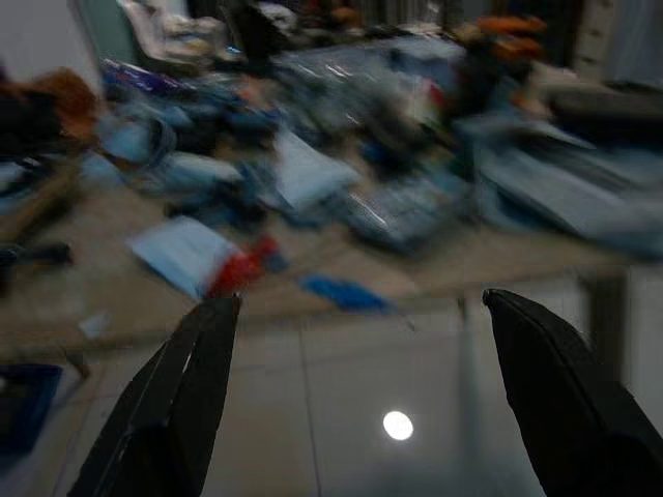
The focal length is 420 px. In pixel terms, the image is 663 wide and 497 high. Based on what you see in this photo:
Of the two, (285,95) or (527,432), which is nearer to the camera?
(527,432)

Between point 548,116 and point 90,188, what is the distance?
46.8 cm

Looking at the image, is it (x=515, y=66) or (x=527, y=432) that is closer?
(x=527, y=432)

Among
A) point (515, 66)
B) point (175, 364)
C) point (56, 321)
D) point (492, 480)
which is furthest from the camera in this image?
point (492, 480)

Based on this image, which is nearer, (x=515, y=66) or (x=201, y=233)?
(x=201, y=233)

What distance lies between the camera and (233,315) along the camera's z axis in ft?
0.338

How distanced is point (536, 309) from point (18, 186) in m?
0.512

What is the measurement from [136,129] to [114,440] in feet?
1.621

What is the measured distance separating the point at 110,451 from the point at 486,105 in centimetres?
46.3

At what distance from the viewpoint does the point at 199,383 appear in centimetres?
8.0

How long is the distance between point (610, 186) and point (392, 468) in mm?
763

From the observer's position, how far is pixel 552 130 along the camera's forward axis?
0.386 metres

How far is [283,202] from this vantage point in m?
0.370

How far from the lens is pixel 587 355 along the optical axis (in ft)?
0.254

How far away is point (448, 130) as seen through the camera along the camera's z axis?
456 millimetres

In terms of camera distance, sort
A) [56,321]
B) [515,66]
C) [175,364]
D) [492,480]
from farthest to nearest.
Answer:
[492,480], [515,66], [56,321], [175,364]

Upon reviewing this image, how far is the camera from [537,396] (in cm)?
8.2

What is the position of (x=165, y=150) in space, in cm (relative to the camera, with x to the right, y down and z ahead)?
(-18.6, -10.2, 47.4)

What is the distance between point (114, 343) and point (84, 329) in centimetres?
2.7

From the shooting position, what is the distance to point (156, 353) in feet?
0.263

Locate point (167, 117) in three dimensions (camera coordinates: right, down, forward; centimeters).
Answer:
(-19.0, -14.4, 49.0)

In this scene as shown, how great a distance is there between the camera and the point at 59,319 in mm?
283

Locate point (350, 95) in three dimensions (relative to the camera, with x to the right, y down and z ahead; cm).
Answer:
(2.3, -16.9, 49.2)
